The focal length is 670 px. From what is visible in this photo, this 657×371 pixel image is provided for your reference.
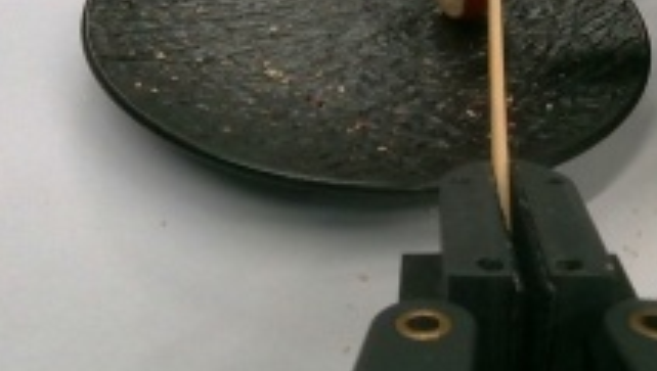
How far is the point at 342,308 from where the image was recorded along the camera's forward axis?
181mm

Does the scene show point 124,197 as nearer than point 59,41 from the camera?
Yes

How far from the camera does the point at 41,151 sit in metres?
0.23

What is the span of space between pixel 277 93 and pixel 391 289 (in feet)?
0.27

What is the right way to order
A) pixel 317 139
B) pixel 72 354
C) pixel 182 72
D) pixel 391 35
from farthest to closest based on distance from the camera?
pixel 391 35
pixel 182 72
pixel 317 139
pixel 72 354

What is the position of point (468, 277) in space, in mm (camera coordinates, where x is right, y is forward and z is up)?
(17, 77, -11)

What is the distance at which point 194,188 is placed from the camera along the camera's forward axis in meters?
0.21

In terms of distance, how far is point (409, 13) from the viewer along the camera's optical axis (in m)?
0.27

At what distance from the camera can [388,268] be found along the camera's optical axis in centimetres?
19.0

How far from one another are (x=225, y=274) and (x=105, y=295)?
0.101 ft

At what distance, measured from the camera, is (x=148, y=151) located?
0.742ft

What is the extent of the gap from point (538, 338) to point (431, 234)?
0.398ft

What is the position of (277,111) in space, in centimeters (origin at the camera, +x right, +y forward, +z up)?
(-1.6, 22.1, 2.4)

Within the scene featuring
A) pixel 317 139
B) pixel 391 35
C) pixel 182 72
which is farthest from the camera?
pixel 391 35

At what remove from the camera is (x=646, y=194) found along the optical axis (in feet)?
0.68

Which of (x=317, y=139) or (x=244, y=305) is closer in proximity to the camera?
(x=244, y=305)

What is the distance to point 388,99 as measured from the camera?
0.23 m

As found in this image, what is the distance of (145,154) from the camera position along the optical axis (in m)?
0.23

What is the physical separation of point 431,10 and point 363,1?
0.093 feet

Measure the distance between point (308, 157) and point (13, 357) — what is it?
8.8cm

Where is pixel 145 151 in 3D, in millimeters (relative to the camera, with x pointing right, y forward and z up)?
(-58, 226, 11)

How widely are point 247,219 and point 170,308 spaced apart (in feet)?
0.12

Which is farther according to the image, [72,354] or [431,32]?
[431,32]
